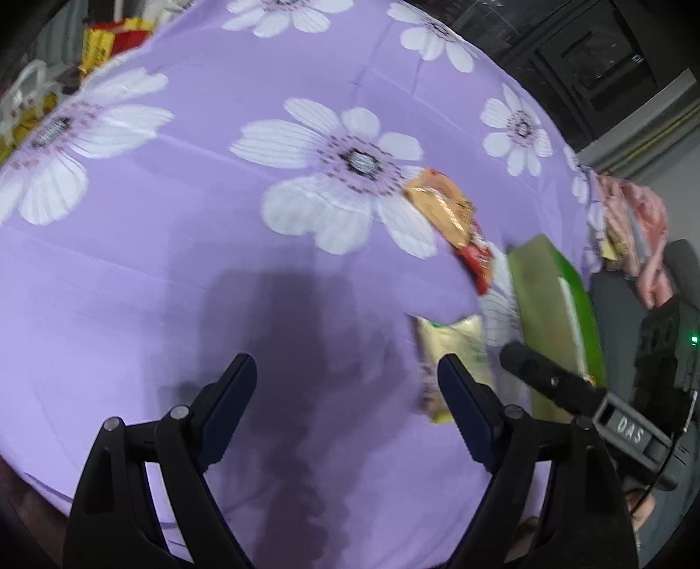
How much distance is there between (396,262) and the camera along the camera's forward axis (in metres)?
0.224

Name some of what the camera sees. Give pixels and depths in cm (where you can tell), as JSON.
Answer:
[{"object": "green box", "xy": [546, 306], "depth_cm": 26.5}, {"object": "orange packet", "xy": [442, 205], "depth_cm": 25.9}, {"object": "yellow-green packet", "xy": [455, 350]}]

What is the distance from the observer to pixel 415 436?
0.165 meters

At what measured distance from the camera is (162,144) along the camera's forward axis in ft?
0.495

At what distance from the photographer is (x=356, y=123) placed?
0.959ft

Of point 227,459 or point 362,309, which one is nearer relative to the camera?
point 227,459

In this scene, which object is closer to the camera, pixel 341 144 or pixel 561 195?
pixel 341 144

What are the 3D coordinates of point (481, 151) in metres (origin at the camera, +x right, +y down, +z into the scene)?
(0.272, -0.283, 0.464)

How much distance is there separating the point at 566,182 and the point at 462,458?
73.2cm

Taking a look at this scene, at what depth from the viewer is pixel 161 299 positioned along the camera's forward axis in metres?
0.121

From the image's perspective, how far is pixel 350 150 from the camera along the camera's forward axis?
0.261 meters

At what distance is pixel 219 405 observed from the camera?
0.077 metres

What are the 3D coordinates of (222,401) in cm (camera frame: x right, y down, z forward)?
(-4.4, 3.9, 7.9)

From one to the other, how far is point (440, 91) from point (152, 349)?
58.3cm

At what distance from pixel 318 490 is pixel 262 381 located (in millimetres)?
73

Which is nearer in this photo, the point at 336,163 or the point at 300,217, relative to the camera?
the point at 300,217

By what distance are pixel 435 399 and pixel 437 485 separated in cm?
7.1

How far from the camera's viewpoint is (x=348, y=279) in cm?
19.2
